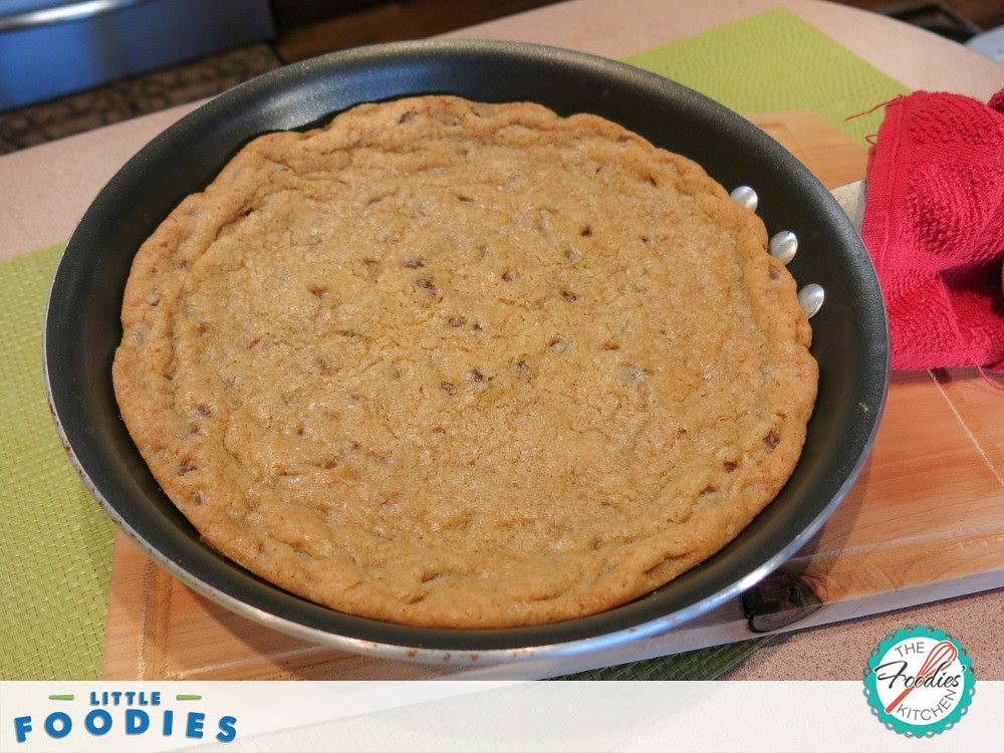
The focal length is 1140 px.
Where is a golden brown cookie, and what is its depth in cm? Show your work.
Location: (465, 362)
Edges: (118, 352), (816, 378)
Apparent size = √((816 - 118)² + (378 - 352)²) = 698 px
Physical size ≈ 25.1 cm
Distance = focal length × physical size / apparent size = 1140 × 25.1 / 698 = 41.0 cm
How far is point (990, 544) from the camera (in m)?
0.397
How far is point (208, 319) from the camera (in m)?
0.413
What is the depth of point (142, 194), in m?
0.432
